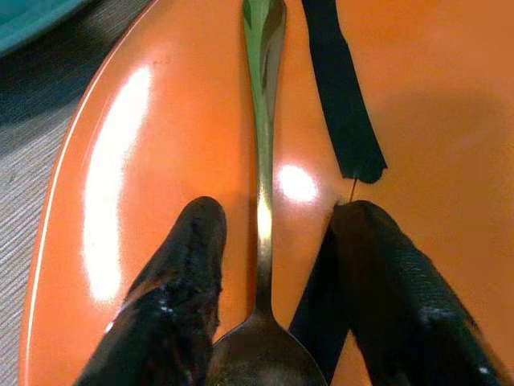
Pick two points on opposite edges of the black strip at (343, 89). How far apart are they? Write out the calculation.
True size ≈ 1.5 cm
Edges: (319, 97), (358, 85)
Size in the image = √((358 - 319)² + (97 - 85)²) = 41 px
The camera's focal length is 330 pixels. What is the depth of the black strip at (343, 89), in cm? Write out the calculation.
Depth = focal length × true size / size in the image = 330 × 1.5 / 41 = 12.1 cm
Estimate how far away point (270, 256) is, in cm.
10.0
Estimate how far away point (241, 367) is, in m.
0.084
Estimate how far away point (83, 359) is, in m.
0.085
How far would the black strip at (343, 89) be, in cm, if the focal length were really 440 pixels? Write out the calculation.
Depth = focal length × true size / size in the image = 440 × 1.5 / 41 = 16.1 cm
